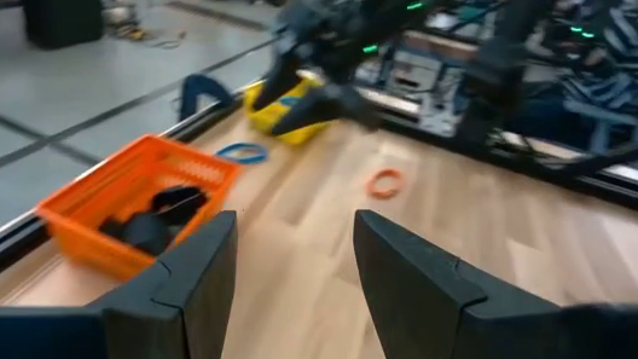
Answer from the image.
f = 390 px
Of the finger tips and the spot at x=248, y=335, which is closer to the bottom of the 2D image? The spot at x=248, y=335.
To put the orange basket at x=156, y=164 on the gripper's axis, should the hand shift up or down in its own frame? Down.
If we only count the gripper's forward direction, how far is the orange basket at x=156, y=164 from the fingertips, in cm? 29.4 centimetres.
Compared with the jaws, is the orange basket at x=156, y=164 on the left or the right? Left.
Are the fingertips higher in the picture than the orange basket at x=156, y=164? No.
